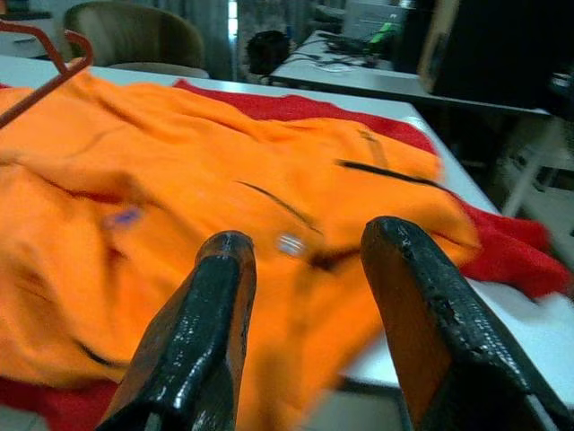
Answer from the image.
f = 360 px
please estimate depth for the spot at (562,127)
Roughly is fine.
~90 centimeters
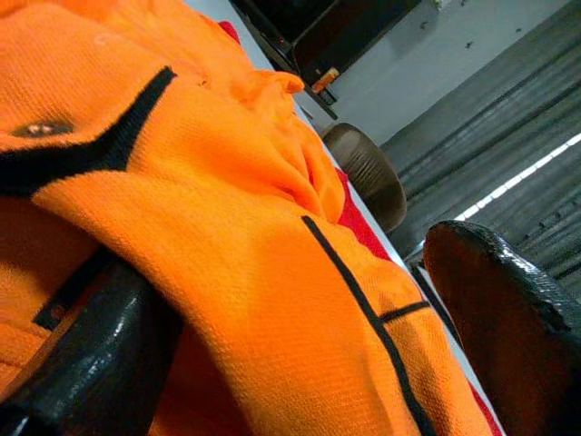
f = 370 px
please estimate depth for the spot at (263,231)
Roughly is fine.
~10 centimeters
